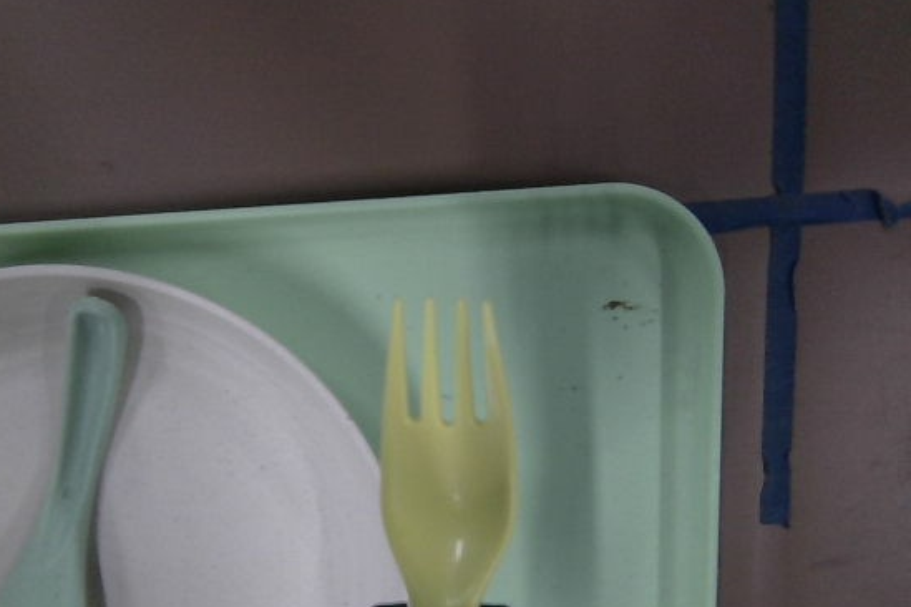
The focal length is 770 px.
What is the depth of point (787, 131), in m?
0.237
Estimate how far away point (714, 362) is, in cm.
23.7
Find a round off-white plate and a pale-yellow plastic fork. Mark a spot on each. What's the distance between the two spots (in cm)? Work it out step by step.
Round off-white plate: at (244, 559), depth ≈ 25.0 cm
Pale-yellow plastic fork: at (448, 471), depth ≈ 15.1 cm
Offset across the image ≈ 7.1 cm
Depth offset = 25.0 − 15.1 = 9.9 cm
Straight-line distance = √(offset across the image² + depth offset²) = √(7.1² + 9.9²) = 12.2 cm
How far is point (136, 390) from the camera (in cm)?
24.0
